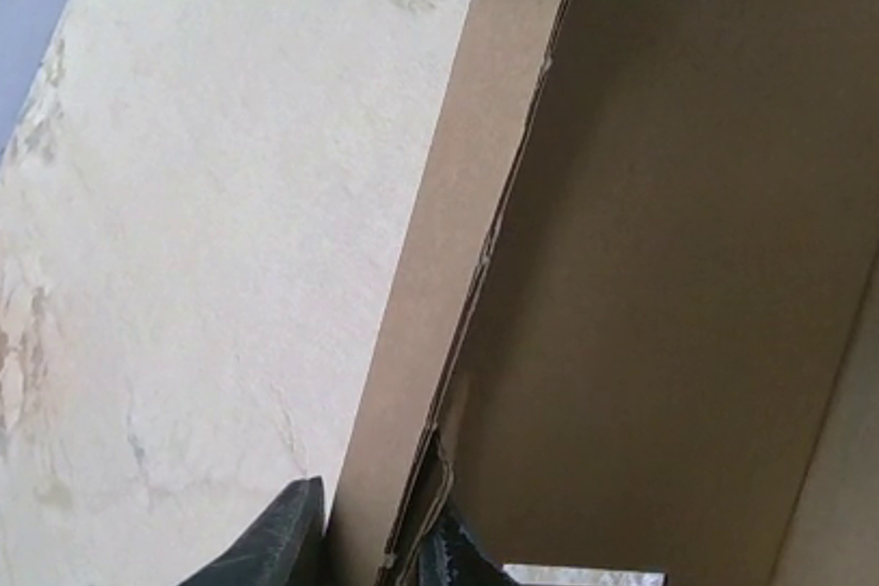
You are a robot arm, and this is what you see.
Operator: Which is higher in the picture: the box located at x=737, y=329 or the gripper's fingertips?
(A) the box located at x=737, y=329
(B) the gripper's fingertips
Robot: A
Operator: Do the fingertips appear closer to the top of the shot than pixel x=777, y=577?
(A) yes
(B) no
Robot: A
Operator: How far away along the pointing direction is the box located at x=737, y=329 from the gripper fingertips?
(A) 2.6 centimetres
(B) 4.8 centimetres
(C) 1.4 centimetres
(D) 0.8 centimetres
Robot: B
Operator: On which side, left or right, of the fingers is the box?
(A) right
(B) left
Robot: A
